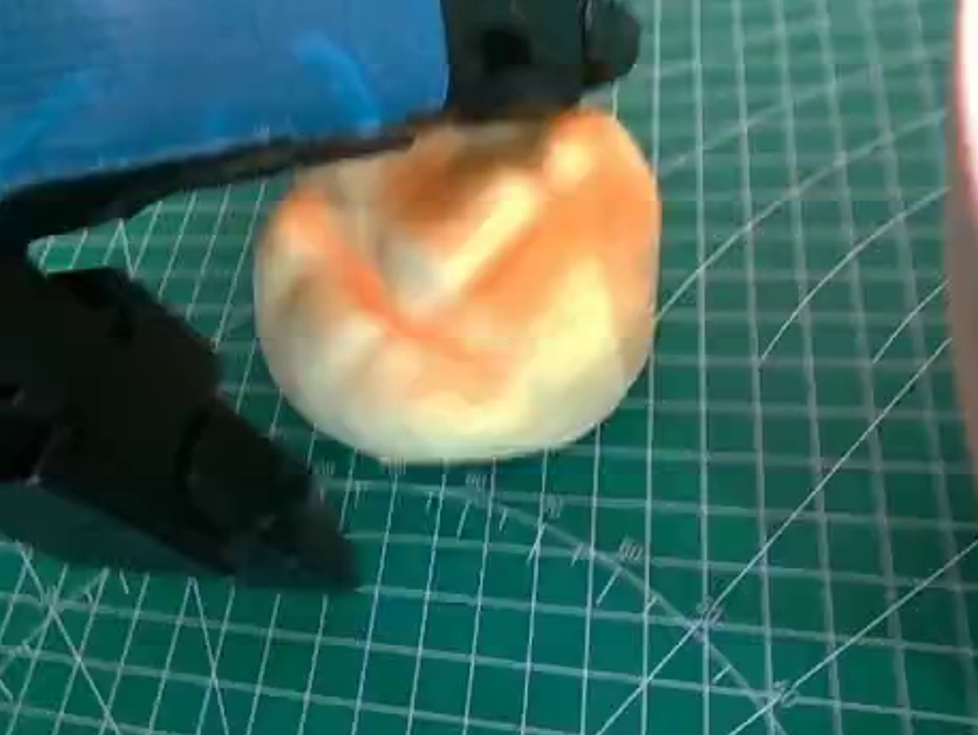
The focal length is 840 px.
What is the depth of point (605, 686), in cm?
13.8
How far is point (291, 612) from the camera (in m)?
0.157
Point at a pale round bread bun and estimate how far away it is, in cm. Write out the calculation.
Position in the image: (455, 289)
Opposite edges: (258, 322), (656, 268)
Size in pixels = √((656 - 258)² + (322 - 268)²) = 402 px
Physical size ≈ 7.1 cm
Distance from the camera = focal length × physical size / size in pixels = 840 × 7.1 / 402 = 14.8 cm
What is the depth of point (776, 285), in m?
0.168
